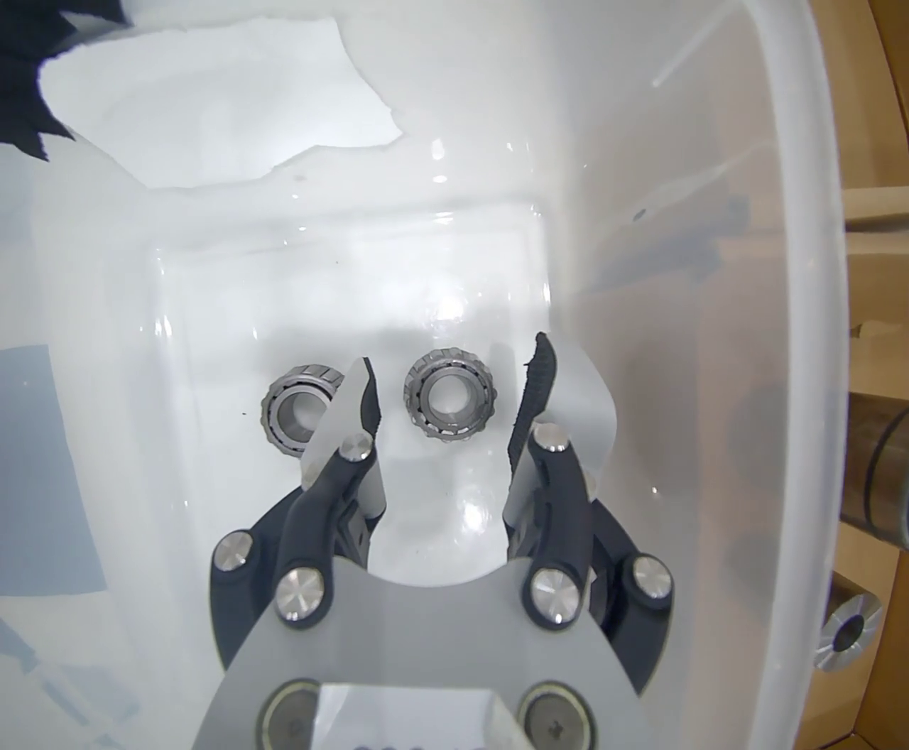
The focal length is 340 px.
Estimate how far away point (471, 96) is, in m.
0.138
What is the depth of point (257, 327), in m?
0.143
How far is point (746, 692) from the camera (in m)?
0.066
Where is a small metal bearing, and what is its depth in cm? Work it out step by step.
Location: (295, 402)
Opposite edges: (273, 443), (316, 364)
Size in pixels = sqrt((316 - 273)^2 + (443 - 364)^2) = 90 px
Real size: about 3.5 cm
Depth = focal length * real size / size in pixels = 340 * 3.5 / 90 = 13.2 cm
